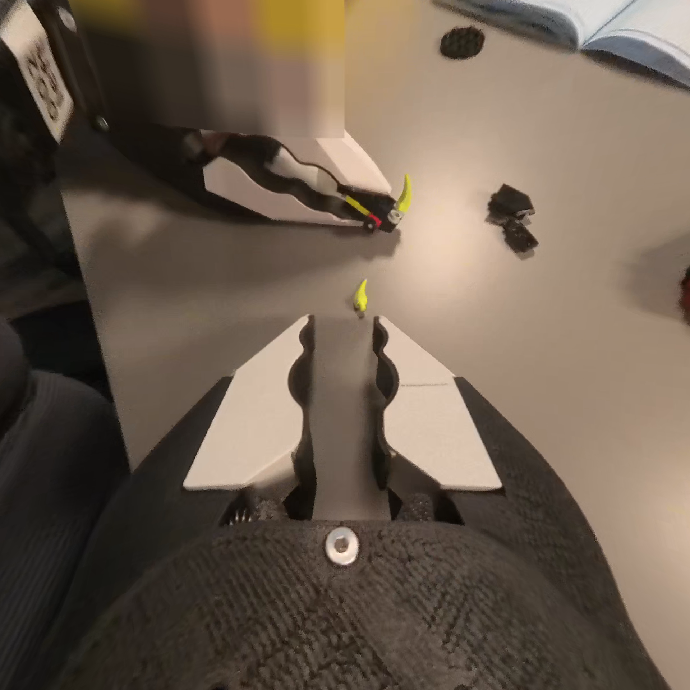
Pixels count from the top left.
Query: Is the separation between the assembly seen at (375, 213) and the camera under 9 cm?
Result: No.
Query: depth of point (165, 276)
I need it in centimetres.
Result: 19.1 cm.
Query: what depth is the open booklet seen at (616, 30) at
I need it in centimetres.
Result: 18.7 cm.
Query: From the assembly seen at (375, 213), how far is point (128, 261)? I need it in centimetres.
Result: 17.1 cm.
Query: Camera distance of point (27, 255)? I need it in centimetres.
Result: 121.5 cm.
